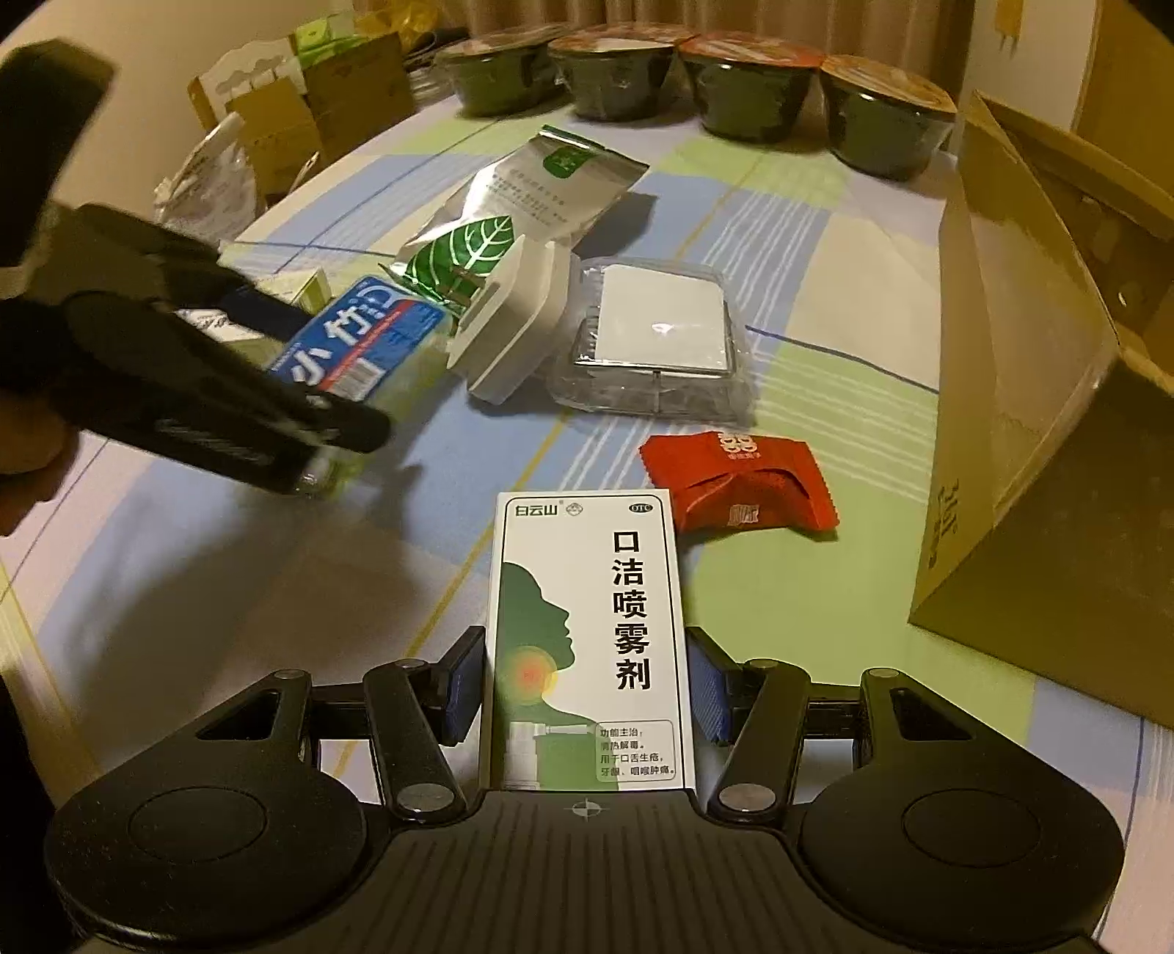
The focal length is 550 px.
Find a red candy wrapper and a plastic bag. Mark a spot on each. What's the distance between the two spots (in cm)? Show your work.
Red candy wrapper: at (742, 478), depth ≈ 16.1 cm
Plastic bag: at (213, 184), depth ≈ 70.2 cm
Offset in the image plane ≈ 91.9 cm
Depth offset = 70.2 − 16.1 = 54.1 cm
Straight-line distance = √(offset in the image plane² + depth offset²) = √(91.9² + 54.1²) = 106.6 cm
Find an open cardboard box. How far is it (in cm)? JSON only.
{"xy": [1043, 412], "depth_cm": 8.7}
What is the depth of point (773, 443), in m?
0.170
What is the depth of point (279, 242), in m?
0.328
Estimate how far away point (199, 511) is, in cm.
19.7
